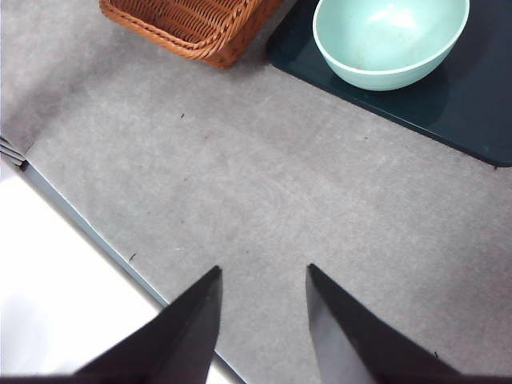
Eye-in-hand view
Can you tell me how I should move the hand, sideways, vertically and forward or back, to get to the woven wicker basket at 210,43? Answer: 4.8 centimeters left, 7.8 centimeters up, 25.6 centimeters forward.
the move, not forward, that aims the claw at the bowl at 381,44? Answer: 11.4 centimeters right, 7.7 centimeters up.
Depth estimate for the bowl at 381,44, please. Answer: 34.8 centimeters.
